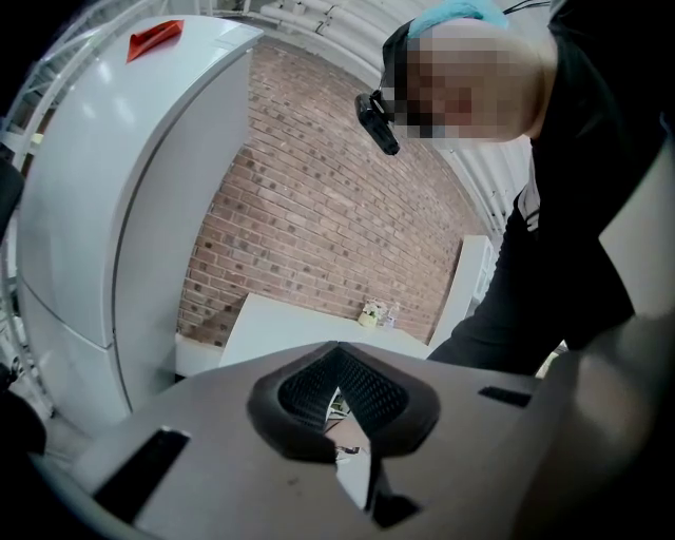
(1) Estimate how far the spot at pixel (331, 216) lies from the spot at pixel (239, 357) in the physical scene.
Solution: The spot at pixel (331, 216) lies at a distance from the spot at pixel (239, 357) of about 80.7 centimetres.
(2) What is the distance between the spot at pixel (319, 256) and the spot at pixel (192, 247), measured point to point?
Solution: Straight-line distance, the spot at pixel (319, 256) to the spot at pixel (192, 247): 65.2 centimetres.
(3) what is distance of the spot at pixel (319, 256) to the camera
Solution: The spot at pixel (319, 256) lies at roughly 91.1 centimetres from the camera.
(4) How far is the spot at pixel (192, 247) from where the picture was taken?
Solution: The range from the camera to the spot at pixel (192, 247) is 58.2 centimetres.
